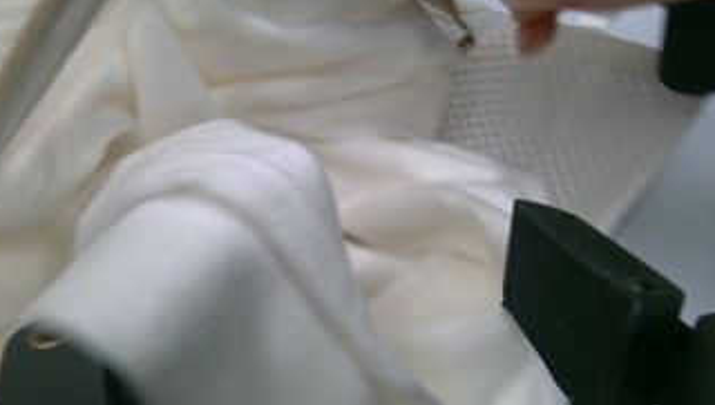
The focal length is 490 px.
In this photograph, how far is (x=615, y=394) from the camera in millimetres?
72

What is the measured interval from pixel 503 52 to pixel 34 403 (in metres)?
0.19

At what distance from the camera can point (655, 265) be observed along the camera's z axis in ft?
0.59

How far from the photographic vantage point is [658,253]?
18.2 cm

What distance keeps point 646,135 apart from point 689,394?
5.59 inches

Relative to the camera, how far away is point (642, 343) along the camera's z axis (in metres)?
0.07

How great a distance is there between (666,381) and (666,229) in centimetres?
13.9

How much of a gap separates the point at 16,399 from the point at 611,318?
7.9cm

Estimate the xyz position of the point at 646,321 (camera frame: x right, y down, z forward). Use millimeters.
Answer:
(40, 16, 70)

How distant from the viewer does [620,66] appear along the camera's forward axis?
0.624 ft

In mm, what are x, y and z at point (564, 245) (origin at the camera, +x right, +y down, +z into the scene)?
(34, 7, 84)

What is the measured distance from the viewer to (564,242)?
0.08m

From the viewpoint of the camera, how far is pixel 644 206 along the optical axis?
0.19 metres

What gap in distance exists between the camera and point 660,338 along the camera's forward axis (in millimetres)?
71

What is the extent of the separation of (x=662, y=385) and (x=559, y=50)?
15.6cm

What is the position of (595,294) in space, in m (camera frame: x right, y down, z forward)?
(0.036, 0.014, 0.077)

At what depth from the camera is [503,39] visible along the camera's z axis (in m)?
0.20
